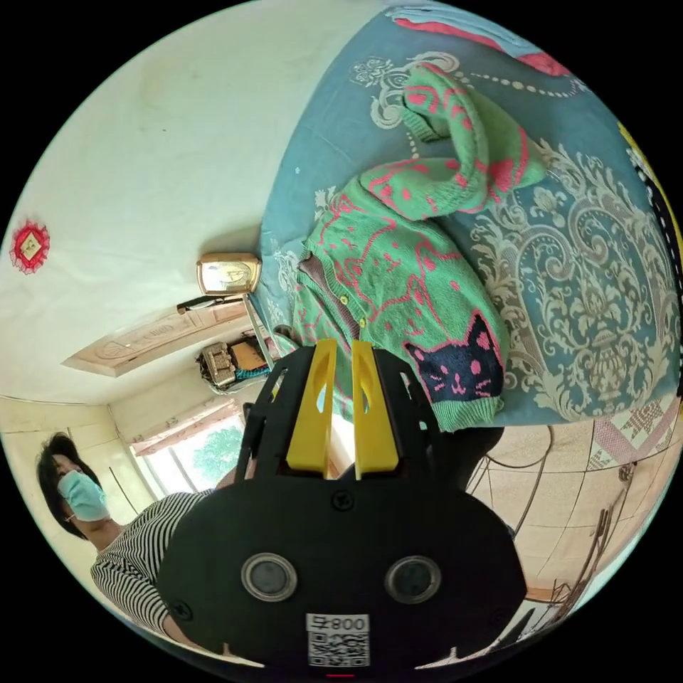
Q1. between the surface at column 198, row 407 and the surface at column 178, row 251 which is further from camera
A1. the surface at column 198, row 407

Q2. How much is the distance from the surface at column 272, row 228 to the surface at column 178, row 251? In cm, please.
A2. 51.1 cm

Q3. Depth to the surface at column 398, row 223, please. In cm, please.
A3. 31.5 cm

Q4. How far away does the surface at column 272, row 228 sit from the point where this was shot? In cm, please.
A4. 77.2 cm

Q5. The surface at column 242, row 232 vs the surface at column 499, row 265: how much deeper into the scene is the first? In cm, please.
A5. 62.5 cm

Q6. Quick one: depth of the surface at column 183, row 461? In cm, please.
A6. 257.7 cm

